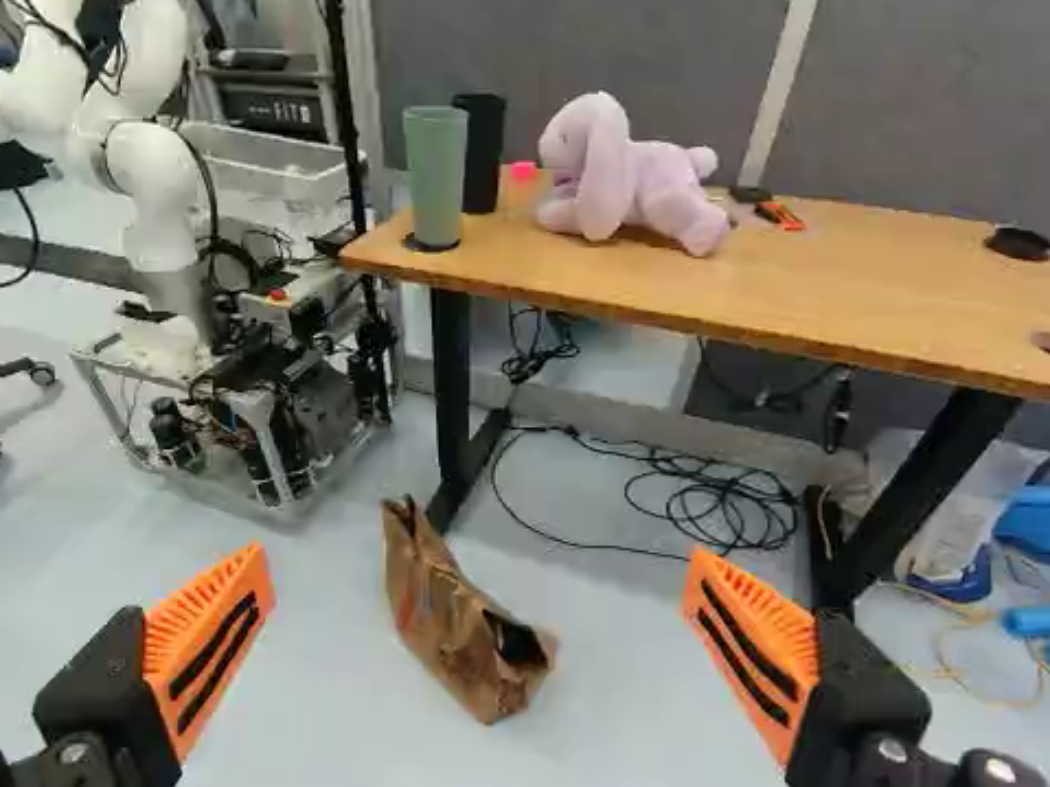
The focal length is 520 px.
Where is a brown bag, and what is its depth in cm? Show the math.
Location: (472, 623)
Opposite edges: (381, 547), (531, 695)
Size in the image = sqrt((531 - 381)^2 + (695 - 547)^2) = 211 px
True size ≈ 36.2 cm
Depth = focal length * true size / size in the image = 520 * 36.2 / 211 = 89.2 cm
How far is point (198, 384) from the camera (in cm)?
100.8
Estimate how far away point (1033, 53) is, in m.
0.790
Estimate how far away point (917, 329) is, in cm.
62.0
